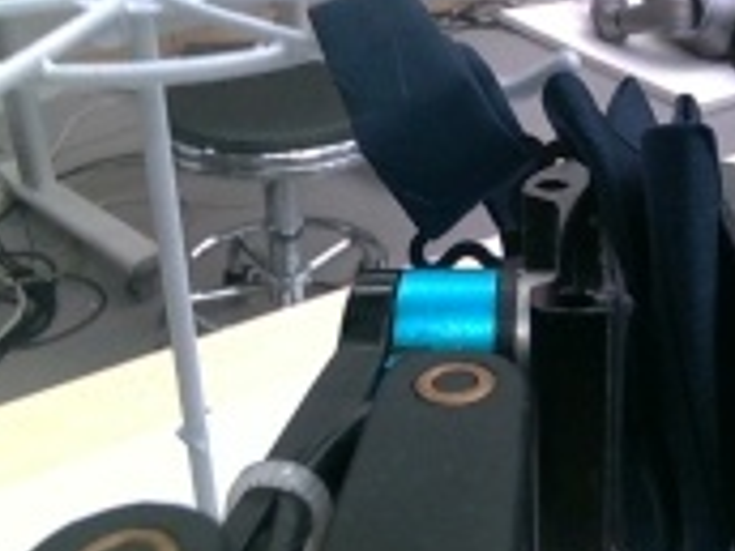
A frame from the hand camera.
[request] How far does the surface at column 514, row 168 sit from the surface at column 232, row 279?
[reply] Approx. 1469 millimeters
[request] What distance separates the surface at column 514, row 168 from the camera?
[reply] Approx. 124 millimeters
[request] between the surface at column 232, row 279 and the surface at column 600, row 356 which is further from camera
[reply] The surface at column 232, row 279
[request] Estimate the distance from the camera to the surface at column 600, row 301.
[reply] Approx. 81 millimeters
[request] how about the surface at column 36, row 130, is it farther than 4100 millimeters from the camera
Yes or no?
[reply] No
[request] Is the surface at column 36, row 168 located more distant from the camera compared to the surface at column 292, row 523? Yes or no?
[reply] Yes
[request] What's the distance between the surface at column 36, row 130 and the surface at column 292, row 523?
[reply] Approx. 1848 millimeters
